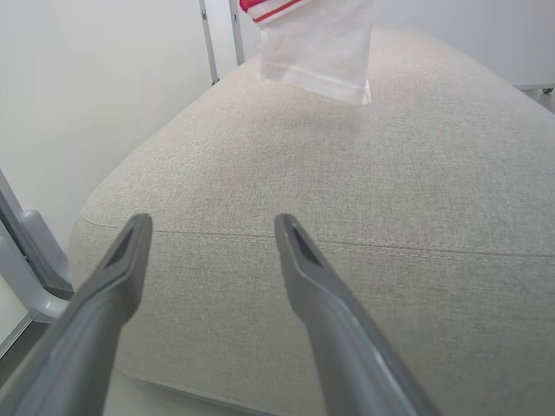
need distance the surface at (2, 23) to the surface at (510, 27)
Give it in millimetres. A rough figure will do.
It comes to 1469 millimeters.
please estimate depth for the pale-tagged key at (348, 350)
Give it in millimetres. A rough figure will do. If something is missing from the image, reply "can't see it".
can't see it
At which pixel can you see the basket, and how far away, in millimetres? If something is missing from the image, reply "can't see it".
can't see it
What's the range from the camera to the light-grey seat at (393, 171)? Give it in millimetres. A rough figure will do. If something is missing from the image, reply "can't see it".
Its depth is about 284 millimeters.
